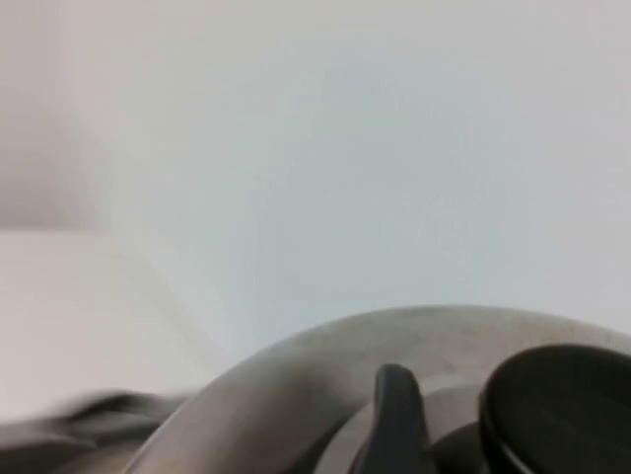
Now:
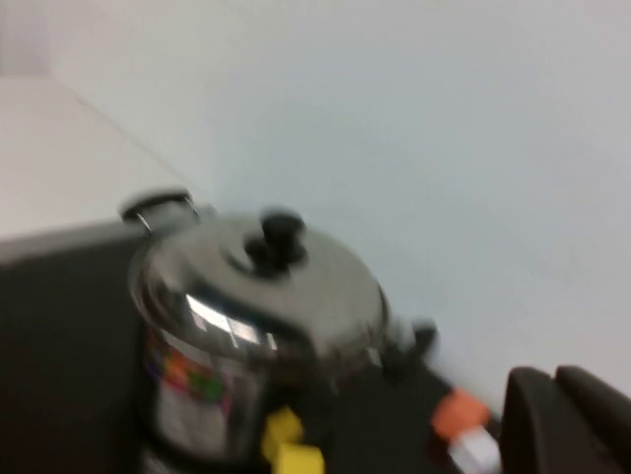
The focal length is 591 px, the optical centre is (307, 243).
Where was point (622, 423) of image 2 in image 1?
on the gripper
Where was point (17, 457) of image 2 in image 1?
out of view
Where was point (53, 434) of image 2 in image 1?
out of view
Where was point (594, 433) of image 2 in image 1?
on the gripper
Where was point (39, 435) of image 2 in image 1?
out of view
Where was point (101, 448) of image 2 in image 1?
out of view
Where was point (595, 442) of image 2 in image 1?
on the gripper
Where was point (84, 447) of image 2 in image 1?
out of view
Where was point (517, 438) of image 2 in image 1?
on the gripper
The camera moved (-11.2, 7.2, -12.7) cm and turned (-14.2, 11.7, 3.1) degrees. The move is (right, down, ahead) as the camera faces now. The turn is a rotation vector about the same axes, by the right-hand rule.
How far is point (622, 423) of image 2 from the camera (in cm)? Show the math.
Match in image 1: it moves with the camera, so can't triangulate
Depth ≈ 9.3 cm
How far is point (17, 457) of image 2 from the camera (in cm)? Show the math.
Match in image 1: out of view, so can't triangulate
Depth ≈ 40.6 cm
